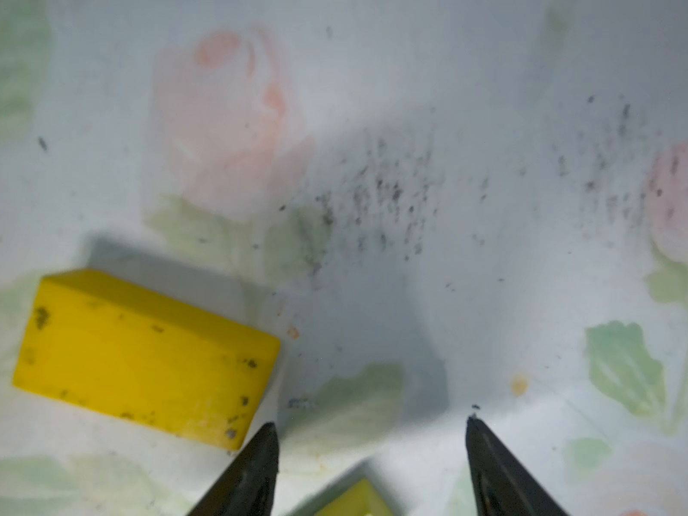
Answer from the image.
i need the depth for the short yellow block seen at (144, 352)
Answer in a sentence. The z-distance from the camera to the short yellow block seen at (144, 352) is 7.8 cm.
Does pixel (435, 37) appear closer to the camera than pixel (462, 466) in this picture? yep
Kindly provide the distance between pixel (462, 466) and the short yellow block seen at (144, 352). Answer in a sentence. The 3D distance between pixel (462, 466) and the short yellow block seen at (144, 352) comes to 11.6 cm.
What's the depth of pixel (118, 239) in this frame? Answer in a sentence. The distance between the camera and pixel (118, 239) comes out to 9.0 cm.
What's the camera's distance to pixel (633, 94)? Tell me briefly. The range from the camera to pixel (633, 94) is 9.3 cm.
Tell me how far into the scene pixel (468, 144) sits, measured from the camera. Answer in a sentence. The distance between the camera and pixel (468, 144) comes out to 9.2 cm.
